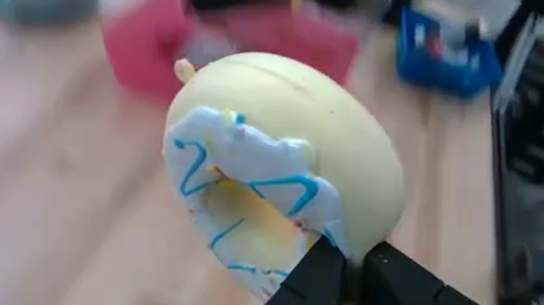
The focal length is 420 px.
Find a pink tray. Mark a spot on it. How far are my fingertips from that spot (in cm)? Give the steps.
Where the fingertips would meet: at (351, 248), depth ≈ 11.0 cm
Pink tray: at (159, 32), depth ≈ 48.6 cm
Ahead = object depth − fingertip depth = 48.6 − 11.0 = 37.6 cm
Right of the fingertips ≈ -19.0 cm
Down from the fingertips ≈ -18.7 cm
Distance = √(ahead² + right² + down²) = √(37.6² + (-19.0)² + (-18.7)²) = 46.1 cm
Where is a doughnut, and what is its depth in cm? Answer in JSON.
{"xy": [285, 171], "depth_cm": 9.3}
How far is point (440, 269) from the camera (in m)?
0.422
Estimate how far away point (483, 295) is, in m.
0.418
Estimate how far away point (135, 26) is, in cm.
47.2
